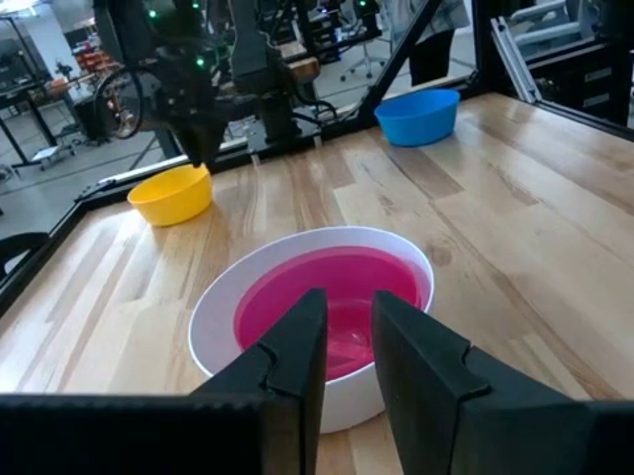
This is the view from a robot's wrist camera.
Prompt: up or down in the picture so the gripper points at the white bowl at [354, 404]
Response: down

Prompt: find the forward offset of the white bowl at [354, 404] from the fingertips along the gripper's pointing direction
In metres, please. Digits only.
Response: 0.086

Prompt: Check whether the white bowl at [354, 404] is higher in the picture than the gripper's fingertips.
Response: no

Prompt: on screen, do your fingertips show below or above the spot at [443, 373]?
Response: above

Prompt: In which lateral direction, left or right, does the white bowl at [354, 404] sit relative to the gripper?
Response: right

